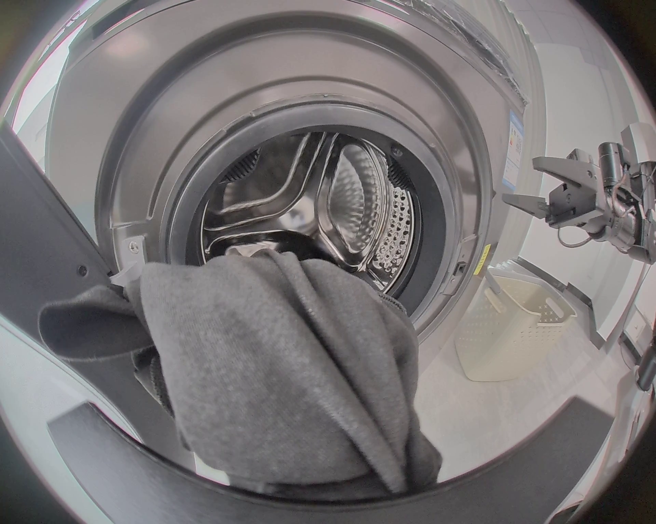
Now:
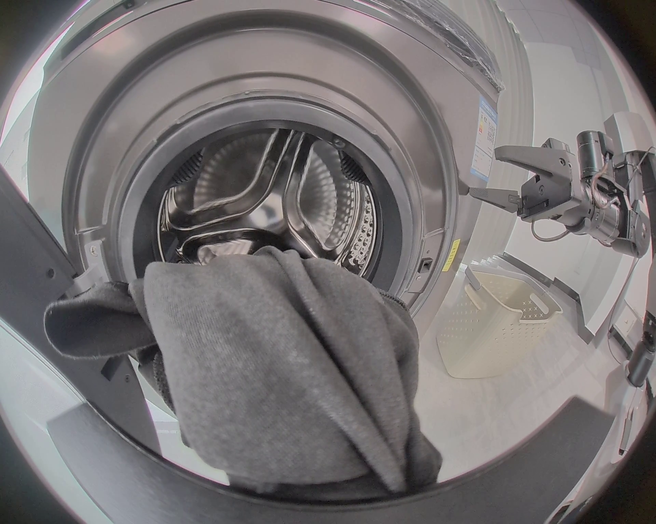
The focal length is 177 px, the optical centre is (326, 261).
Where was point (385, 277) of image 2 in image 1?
[424, 280]
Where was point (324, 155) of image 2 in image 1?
[352, 159]
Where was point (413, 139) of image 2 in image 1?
[459, 151]
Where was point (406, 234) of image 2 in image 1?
[447, 238]
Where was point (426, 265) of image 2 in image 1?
[461, 268]
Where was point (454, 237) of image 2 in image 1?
[485, 242]
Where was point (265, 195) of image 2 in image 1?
[298, 197]
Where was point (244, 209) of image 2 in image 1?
[275, 211]
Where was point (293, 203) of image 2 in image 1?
[324, 205]
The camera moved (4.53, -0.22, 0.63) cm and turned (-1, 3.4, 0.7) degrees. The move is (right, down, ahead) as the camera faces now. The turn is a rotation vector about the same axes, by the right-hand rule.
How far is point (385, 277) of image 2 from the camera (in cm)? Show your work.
Same point in image 1: (424, 280)
Lens distortion: too large to triangulate
Depth by eye ≈ 24.0 cm
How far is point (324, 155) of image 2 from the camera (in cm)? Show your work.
Same point in image 1: (352, 159)
Lens distortion: too large to triangulate
Depth by eye ≈ 40.1 cm
